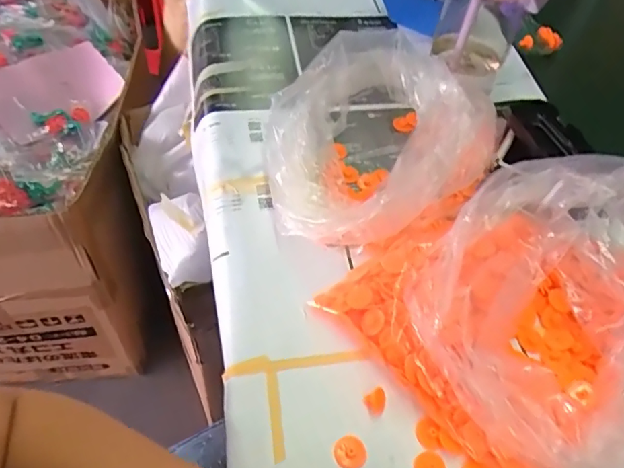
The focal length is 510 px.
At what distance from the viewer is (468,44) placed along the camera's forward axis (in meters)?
0.574

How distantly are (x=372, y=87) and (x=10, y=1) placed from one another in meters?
0.949

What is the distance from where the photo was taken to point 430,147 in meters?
0.434

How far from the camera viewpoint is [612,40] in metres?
1.056

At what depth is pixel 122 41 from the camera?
1.011 meters

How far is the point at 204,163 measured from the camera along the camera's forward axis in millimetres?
521

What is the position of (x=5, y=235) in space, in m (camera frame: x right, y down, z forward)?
(-0.417, 0.002, 0.692)

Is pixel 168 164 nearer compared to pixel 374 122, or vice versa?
pixel 374 122

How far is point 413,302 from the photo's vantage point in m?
0.395

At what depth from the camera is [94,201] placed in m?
0.762

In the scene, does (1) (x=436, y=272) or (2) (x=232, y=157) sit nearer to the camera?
(1) (x=436, y=272)

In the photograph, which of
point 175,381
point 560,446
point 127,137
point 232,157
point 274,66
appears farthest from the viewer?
point 175,381

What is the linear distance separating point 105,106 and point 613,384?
2.747ft

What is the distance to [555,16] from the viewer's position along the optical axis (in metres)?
1.135

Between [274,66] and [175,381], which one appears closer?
[274,66]

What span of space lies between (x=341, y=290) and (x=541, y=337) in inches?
6.67

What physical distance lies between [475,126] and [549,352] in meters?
0.201

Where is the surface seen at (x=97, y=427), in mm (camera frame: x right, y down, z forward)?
(-132, 118, 313)

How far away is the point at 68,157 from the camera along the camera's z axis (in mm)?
793

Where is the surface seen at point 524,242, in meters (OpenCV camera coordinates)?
(0.177, 0.007, 0.425)

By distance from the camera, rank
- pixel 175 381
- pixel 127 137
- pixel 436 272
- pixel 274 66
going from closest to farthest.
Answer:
pixel 436 272 < pixel 274 66 < pixel 127 137 < pixel 175 381

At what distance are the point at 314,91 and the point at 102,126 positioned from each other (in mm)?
505

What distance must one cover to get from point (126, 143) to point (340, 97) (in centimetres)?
40.3
